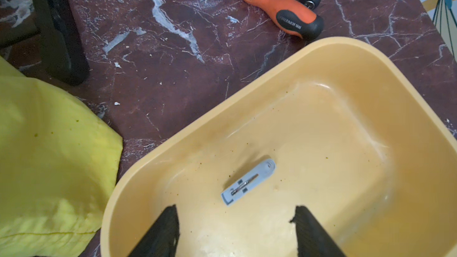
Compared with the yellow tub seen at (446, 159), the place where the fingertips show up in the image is lower.
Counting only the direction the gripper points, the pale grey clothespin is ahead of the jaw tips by 7.4cm.
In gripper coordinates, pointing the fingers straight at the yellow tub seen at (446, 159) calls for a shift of 15.9cm to the right and 2.2cm down.
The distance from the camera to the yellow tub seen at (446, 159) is 15.8cm.
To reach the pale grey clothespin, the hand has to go right.
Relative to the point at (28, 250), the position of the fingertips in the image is higher.
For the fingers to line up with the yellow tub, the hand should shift 15.9cm to the right.
